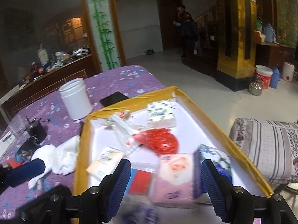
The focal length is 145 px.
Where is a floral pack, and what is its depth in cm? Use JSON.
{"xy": [161, 116], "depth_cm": 27.6}
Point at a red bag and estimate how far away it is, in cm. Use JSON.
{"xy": [158, 139], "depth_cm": 21.9}
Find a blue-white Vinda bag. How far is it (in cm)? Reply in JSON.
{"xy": [139, 223], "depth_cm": 12.3}
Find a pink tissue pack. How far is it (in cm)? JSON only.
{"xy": [175, 180], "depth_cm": 16.6}
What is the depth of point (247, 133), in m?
0.48
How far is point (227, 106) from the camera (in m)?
1.59
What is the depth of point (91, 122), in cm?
30.8
